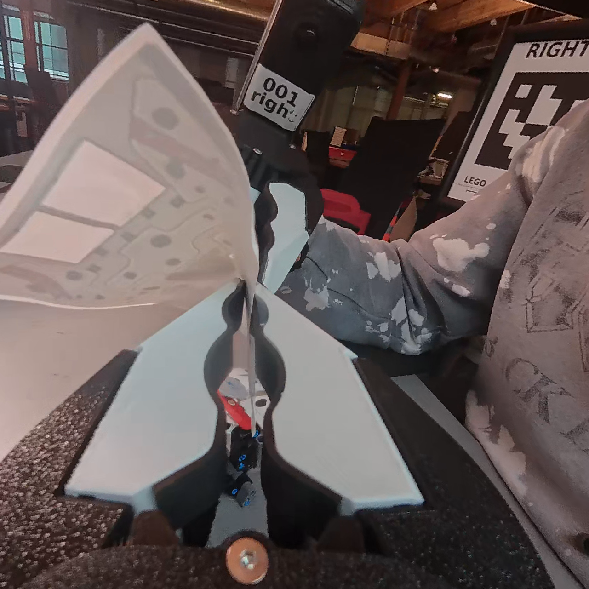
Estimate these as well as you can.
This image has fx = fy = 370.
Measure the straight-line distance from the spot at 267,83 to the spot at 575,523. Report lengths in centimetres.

I get 35.5 cm.

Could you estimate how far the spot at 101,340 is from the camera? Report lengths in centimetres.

36.9 cm, roughly.

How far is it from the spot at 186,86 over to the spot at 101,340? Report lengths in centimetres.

35.9 cm or so.

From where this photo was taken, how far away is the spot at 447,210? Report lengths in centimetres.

Somewhere near 83.7 cm.

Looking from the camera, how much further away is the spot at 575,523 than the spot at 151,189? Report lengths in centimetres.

It's 18.0 cm deeper.

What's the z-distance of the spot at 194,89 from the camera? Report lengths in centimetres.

Its depth is about 7.7 cm.

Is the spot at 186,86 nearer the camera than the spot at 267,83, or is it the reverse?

The closer one is the spot at 186,86.

